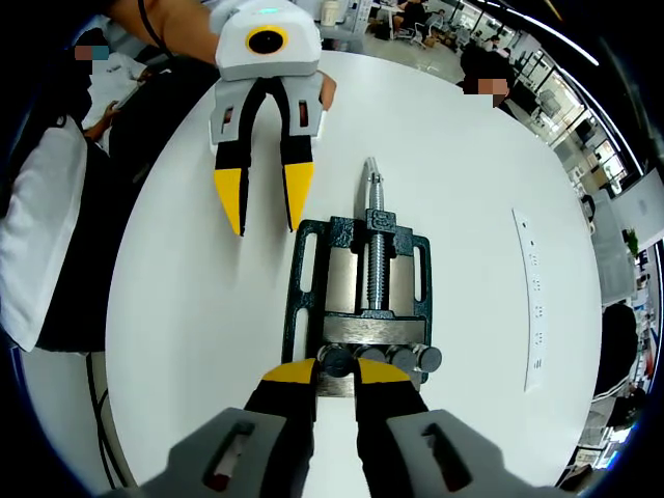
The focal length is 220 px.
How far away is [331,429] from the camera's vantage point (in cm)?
15.8

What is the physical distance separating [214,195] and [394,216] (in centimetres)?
19.3

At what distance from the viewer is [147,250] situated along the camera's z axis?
183mm

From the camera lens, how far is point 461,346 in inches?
7.74

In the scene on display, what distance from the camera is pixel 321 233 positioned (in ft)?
0.690

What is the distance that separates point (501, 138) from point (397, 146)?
1.121 feet

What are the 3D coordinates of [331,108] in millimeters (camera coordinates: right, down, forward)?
(-6, -226, 280)

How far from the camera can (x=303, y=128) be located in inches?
5.37

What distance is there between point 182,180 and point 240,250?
0.136 m

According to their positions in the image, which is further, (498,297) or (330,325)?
(498,297)

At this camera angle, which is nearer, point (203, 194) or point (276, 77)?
point (276, 77)

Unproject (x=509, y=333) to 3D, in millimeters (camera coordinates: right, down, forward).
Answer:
(230, 102, 208)

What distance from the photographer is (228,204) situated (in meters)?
0.138

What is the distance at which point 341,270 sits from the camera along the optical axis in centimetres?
18.1

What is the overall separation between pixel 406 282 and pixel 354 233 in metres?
0.063

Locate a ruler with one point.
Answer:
(530, 301)

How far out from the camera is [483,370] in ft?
0.621

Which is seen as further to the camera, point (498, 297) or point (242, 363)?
point (498, 297)
